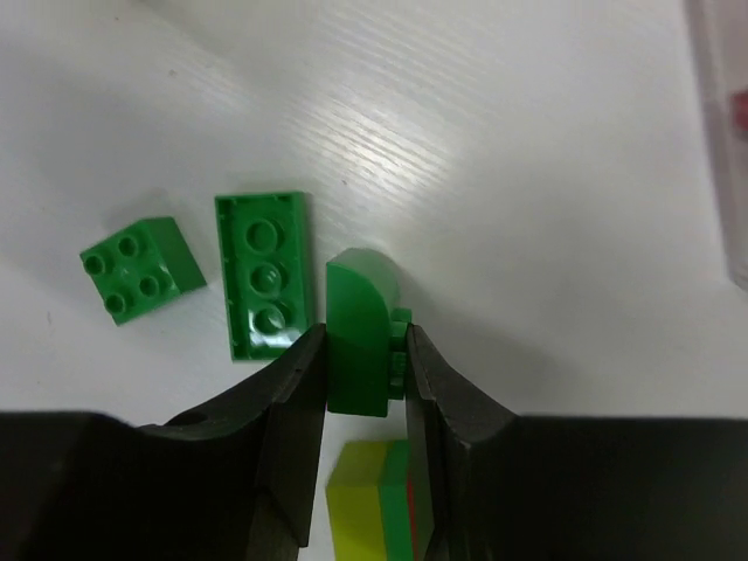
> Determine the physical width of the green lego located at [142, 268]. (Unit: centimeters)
3.6
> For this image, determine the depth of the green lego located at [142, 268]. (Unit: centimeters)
16.6
